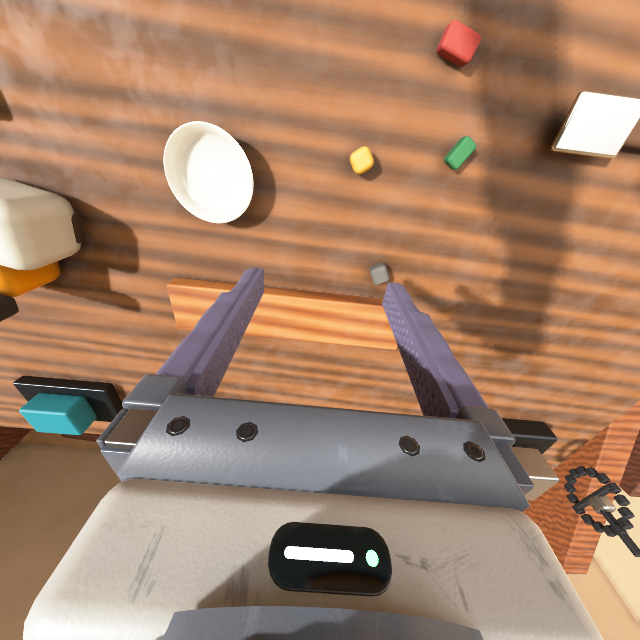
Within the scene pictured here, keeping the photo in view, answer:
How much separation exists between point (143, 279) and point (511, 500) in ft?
1.70

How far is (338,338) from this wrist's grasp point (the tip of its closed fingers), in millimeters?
286

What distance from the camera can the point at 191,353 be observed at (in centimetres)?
8.8

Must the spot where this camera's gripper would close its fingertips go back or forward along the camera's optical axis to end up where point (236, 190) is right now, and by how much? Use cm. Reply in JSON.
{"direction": "forward", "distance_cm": 17.2}

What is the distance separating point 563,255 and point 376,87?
368mm

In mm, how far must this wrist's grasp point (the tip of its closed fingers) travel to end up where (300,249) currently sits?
242

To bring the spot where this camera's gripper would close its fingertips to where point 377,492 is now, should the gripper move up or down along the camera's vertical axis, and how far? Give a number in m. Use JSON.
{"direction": "down", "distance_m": 0.056}

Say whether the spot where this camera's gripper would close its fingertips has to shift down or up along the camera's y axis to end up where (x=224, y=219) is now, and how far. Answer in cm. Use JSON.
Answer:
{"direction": "up", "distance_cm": 11.6}

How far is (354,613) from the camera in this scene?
2.9 centimetres

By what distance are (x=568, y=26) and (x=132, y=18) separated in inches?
17.80

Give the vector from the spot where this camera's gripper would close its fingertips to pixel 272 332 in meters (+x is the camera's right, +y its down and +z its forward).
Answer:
(-0.088, 0.044, 0.276)

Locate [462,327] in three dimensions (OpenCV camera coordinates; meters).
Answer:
(0.266, 0.014, 0.463)

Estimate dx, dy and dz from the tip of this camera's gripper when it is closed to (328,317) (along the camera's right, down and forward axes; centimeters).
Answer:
(1.1, 1.8, 25.5)

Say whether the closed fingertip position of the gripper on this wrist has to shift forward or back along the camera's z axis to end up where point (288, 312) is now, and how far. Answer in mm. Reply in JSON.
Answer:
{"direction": "forward", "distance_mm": 252}

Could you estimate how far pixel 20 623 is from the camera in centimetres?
139.8

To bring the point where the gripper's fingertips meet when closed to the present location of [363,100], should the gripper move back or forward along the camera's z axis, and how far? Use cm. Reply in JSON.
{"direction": "forward", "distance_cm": 12.4}

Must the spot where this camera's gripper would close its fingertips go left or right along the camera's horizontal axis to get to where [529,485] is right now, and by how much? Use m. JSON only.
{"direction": "right", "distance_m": 0.050}

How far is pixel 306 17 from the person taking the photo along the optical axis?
0.26m

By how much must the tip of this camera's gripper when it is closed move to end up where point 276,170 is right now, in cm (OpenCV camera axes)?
(-6.1, -17.8, 16.5)

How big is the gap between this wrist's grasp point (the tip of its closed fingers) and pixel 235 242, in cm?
27.5
